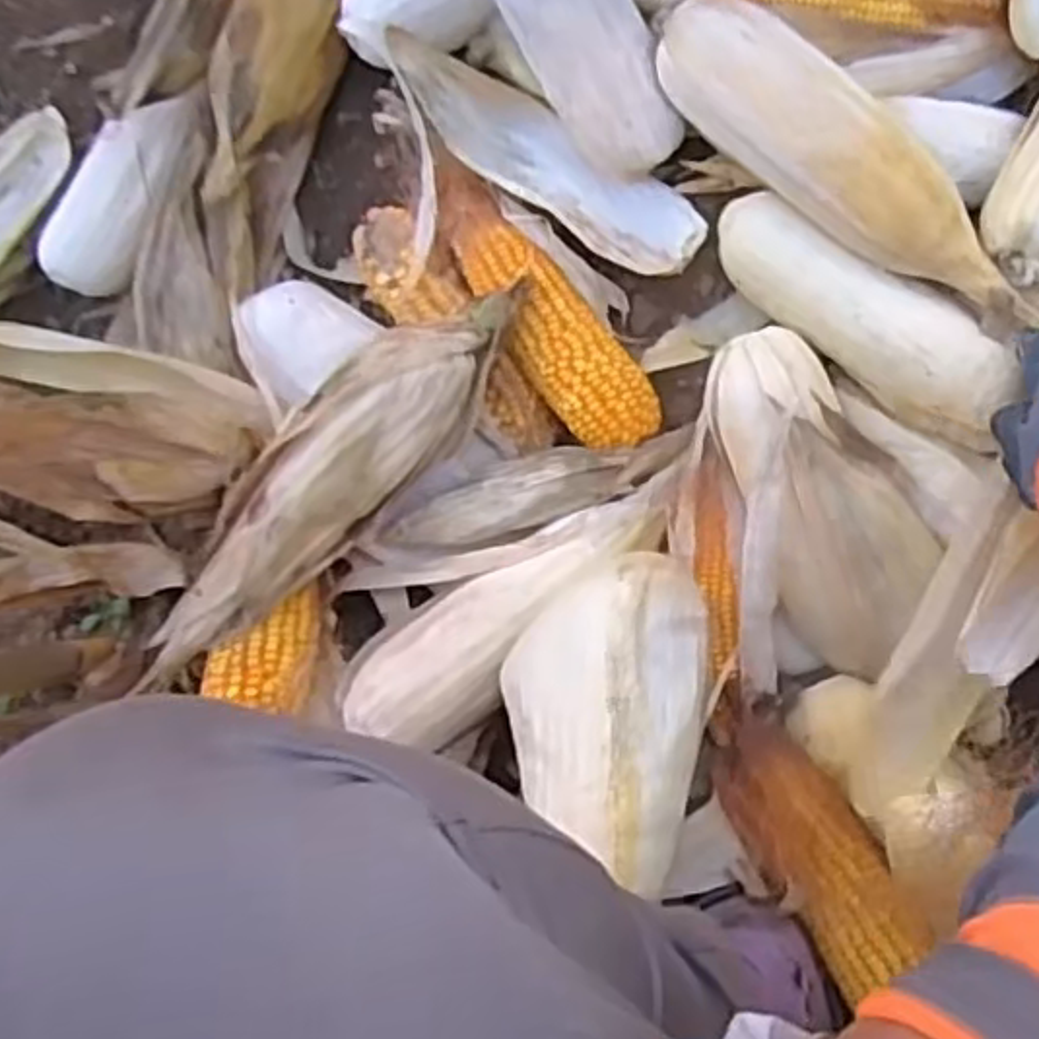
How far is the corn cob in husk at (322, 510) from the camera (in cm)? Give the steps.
Edge pixels: (135, 686), (517, 305)
Actual span: about 28.9 cm
Span in the image = sqrt((517 - 135)^2 + (686 - 305)^2) = 540 px
Focal length: about 1120 px
Distance = focal length * actual span / span in the image = 1120 * 28.9 / 540 = 59.9 cm
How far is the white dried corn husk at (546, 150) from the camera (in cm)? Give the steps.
Edge pixels: (385, 48), (694, 255)
Actual span: about 20.9 cm
Span in the image = sqrt((694 - 385)^2 + (255 - 48)^2) = 372 px
Distance = focal length * actual span / span in the image = 1120 * 20.9 / 372 = 62.9 cm
